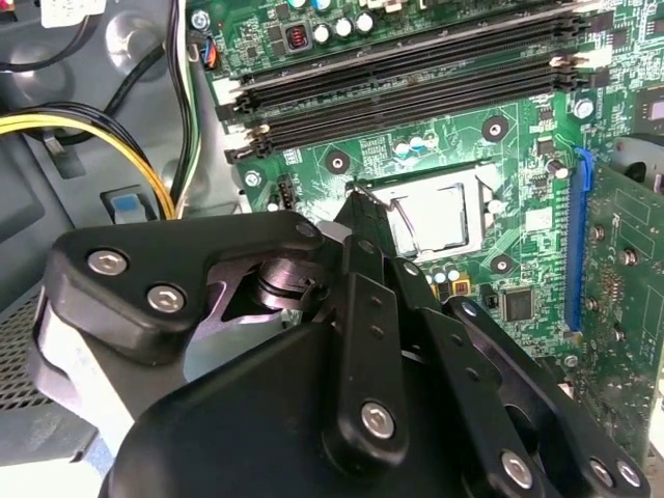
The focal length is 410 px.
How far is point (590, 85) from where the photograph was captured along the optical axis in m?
0.162

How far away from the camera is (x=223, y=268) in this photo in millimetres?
92

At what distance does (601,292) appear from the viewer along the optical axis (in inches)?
7.64

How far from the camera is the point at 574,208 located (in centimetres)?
20.0

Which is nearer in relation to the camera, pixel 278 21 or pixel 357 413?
pixel 357 413

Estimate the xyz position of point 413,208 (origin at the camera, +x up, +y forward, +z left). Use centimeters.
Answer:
(1.9, 20.6, -4.1)

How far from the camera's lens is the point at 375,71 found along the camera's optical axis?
17.5cm

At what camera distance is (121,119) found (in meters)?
0.206

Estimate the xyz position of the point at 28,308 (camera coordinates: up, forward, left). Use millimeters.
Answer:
(-26, 169, 126)

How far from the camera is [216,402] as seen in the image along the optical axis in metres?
0.062

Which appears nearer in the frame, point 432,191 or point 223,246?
point 223,246

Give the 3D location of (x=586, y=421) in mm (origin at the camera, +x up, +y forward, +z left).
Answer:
(-40, 93, -58)

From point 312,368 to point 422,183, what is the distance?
0.144 meters

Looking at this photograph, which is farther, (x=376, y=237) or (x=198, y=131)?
(x=198, y=131)

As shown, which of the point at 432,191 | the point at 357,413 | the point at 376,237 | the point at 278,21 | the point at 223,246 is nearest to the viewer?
the point at 357,413

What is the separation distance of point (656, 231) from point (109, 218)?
0.260 metres

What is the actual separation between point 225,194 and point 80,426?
14.2cm

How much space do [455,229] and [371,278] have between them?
4.66 inches

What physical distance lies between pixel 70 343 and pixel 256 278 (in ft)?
0.161

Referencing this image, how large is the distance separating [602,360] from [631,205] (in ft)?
0.295

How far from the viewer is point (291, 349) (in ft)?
0.258

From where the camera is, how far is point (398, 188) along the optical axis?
20.2cm

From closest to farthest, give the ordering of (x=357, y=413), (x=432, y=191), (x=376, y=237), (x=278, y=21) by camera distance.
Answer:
(x=357, y=413) < (x=376, y=237) < (x=278, y=21) < (x=432, y=191)
